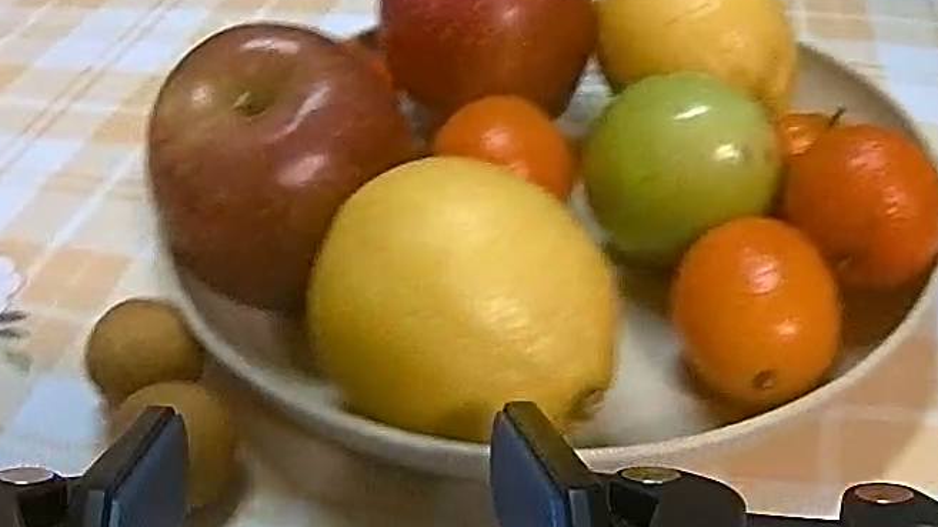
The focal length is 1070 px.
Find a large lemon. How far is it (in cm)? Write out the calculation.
Pixel: (463, 297)
Endpoints: (313, 272), (618, 326)
Size in the image = √((618 − 313)² + (326 − 272)²) = 310 px
Actual size ≈ 5.8 cm
Depth = focal length × actual size / size in the image = 1070 × 5.8 / 310 = 20.0 cm
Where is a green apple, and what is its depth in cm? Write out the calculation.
Pixel: (677, 162)
Endpoints: (590, 206), (766, 110)
Size in the image = √((766 − 590)² + (206 − 110)²) = 200 px
Actual size ≈ 4.6 cm
Depth = focal length × actual size / size in the image = 1070 × 4.6 / 200 = 24.6 cm
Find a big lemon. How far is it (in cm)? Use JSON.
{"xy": [686, 13], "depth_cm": 26.8}
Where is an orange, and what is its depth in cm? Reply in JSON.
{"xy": [757, 303], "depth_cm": 19.8}
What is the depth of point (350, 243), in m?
0.202
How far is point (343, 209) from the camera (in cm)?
20.9
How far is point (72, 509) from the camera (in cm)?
9.6
